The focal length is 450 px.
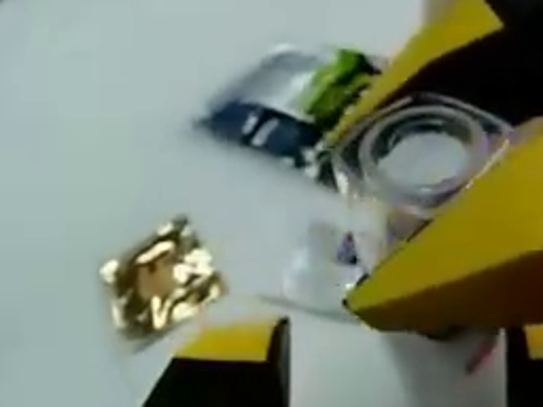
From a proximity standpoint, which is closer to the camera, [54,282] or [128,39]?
[54,282]

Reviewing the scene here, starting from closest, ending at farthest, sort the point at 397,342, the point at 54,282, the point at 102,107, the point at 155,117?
the point at 397,342
the point at 54,282
the point at 155,117
the point at 102,107

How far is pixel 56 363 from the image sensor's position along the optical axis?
22.0 cm

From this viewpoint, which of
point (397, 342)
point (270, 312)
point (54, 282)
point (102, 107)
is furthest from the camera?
point (102, 107)

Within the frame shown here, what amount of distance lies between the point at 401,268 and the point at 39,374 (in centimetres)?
23.4

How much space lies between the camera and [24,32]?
59.3 centimetres

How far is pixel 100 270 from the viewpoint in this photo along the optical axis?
0.254 metres

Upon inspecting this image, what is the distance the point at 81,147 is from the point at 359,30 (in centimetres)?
24.8

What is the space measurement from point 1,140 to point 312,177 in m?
0.328

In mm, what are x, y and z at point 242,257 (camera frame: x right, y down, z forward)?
(-15, 28, 234)

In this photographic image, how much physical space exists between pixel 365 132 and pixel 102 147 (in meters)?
0.288

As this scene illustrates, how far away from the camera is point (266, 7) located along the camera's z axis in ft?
1.363

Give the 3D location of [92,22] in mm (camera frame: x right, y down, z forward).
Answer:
(-246, -219, 523)

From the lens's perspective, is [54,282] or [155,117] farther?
[155,117]

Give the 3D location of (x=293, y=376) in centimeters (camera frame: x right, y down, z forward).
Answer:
(0.6, 7.5, 18.7)

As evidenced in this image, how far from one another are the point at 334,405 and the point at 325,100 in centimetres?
19.4

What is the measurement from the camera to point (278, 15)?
0.397 m

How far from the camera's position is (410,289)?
6.2 centimetres

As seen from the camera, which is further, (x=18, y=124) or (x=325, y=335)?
(x=18, y=124)

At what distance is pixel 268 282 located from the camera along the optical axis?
220mm

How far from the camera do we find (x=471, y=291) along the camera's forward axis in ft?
0.184

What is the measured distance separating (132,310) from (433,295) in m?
0.202

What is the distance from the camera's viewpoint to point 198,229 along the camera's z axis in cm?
25.4
